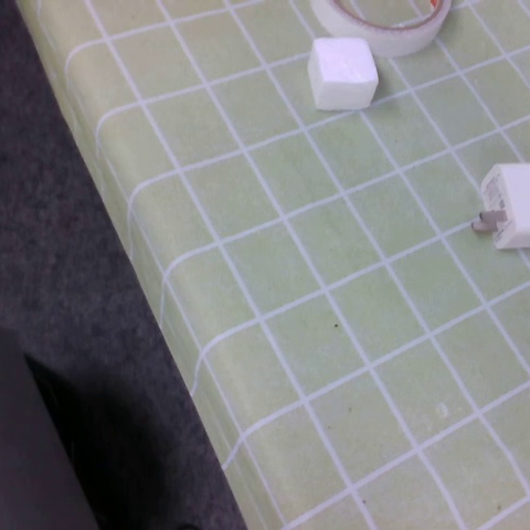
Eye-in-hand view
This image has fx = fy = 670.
Looking at this photo, what's the depth of the white cube at x=342, y=73, in inches? Write numbers in words.
fifteen inches
